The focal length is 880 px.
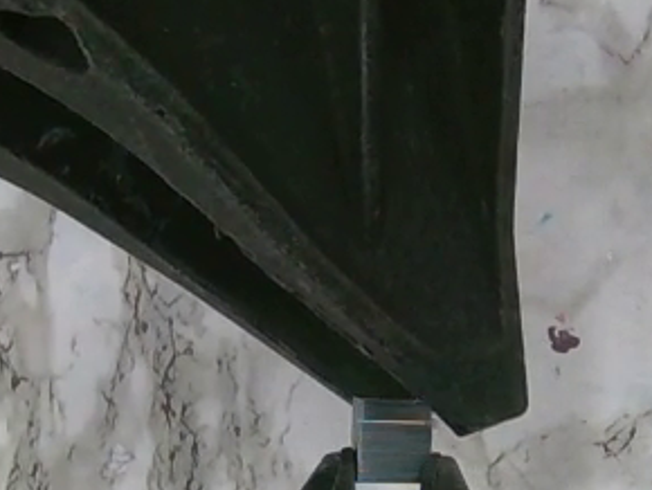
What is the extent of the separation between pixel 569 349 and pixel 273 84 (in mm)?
171

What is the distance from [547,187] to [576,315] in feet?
0.133

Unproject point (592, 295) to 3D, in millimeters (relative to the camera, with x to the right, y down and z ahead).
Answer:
(80, 15, 258)

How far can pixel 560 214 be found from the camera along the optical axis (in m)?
0.266

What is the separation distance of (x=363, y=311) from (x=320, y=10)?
38 mm

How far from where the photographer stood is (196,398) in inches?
10.82

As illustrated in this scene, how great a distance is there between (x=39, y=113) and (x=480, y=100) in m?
0.061

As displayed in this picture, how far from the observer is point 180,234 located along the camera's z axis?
140 mm

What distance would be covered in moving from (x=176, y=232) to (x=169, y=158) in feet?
0.112

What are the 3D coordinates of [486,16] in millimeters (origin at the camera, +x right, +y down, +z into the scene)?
(22, -30, 122)

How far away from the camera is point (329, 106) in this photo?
0.115m

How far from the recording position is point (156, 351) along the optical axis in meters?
0.281

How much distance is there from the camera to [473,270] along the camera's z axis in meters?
0.122

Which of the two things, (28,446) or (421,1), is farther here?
(28,446)

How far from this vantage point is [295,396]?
269mm

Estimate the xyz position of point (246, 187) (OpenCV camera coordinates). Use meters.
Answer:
(-0.009, -0.006, 0.106)

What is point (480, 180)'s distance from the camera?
12.5 centimetres

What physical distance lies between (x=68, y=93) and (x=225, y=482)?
18.5 cm

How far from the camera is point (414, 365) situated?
0.382 feet
